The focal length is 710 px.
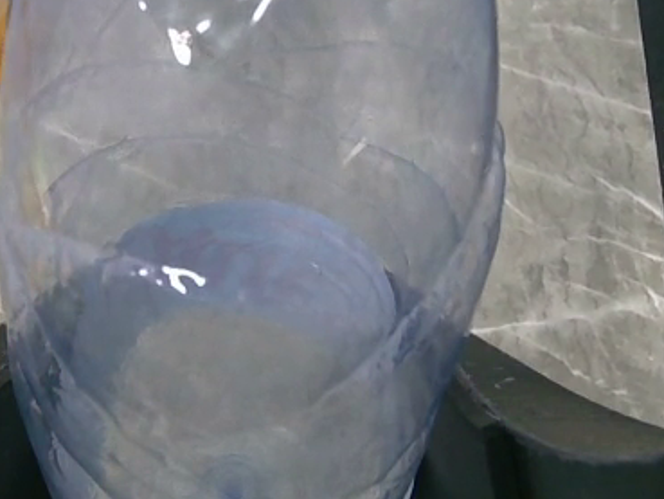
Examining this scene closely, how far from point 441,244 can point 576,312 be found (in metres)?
0.061

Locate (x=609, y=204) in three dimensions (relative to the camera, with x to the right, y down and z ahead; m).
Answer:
(0.120, -0.020, 0.316)

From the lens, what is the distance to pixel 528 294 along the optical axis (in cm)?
30.3

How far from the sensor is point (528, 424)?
7.5 cm

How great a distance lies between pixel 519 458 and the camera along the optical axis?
68mm

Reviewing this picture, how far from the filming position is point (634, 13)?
359 millimetres

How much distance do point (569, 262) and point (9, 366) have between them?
26.1cm

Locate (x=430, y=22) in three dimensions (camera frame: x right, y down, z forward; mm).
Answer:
(50, -115, 355)

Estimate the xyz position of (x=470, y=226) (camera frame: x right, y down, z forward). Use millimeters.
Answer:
(60, -11, 315)

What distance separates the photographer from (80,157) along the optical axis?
335 millimetres

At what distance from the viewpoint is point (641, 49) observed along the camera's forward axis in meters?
0.349

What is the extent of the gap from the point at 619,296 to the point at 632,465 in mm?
270

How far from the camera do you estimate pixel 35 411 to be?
3.47 inches

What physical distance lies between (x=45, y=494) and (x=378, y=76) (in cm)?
27.2

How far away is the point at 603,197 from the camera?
12.53 inches

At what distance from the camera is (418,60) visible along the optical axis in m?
0.341
